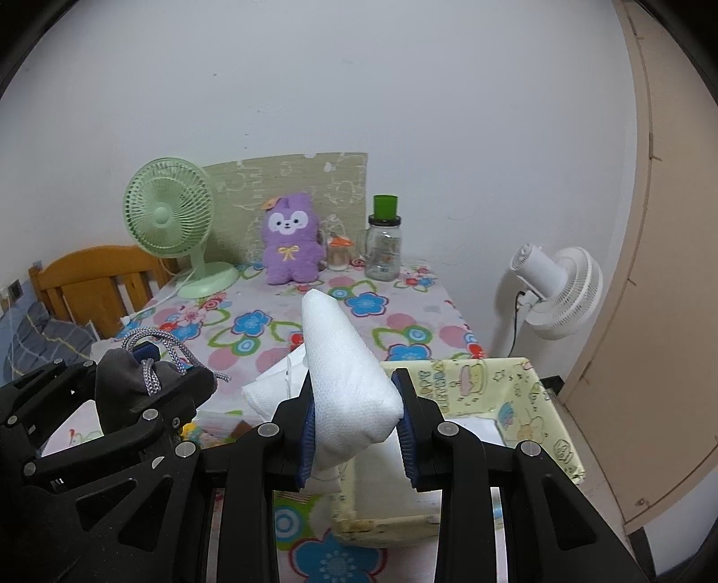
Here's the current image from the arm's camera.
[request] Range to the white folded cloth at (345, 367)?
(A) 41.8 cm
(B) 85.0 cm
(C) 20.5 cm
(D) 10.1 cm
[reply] (D) 10.1 cm
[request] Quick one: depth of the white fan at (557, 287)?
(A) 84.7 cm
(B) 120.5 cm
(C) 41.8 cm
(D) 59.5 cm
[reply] (D) 59.5 cm
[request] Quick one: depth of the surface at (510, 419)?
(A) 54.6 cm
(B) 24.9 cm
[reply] (B) 24.9 cm
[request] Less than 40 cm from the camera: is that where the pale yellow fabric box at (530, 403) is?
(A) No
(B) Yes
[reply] (B) Yes
